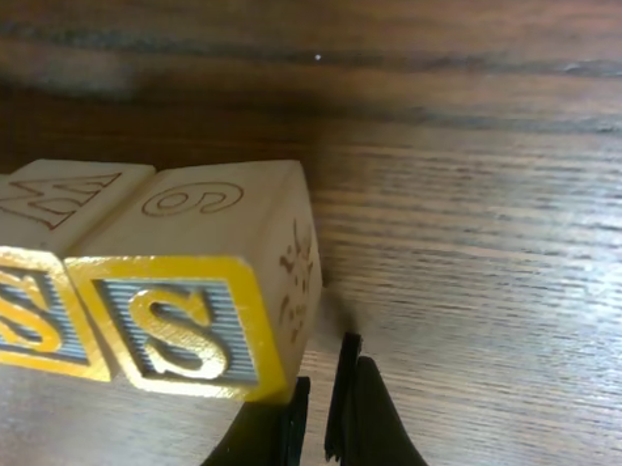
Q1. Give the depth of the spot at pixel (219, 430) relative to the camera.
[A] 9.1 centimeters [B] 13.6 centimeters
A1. B

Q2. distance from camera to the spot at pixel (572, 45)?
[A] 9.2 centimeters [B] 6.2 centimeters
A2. B

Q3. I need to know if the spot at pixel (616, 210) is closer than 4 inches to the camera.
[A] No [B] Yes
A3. B

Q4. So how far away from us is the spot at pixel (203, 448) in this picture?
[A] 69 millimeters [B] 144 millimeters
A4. B

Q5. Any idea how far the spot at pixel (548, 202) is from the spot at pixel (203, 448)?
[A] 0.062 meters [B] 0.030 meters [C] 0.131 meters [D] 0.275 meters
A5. C

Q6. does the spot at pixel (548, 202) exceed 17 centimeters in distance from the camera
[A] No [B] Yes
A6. A

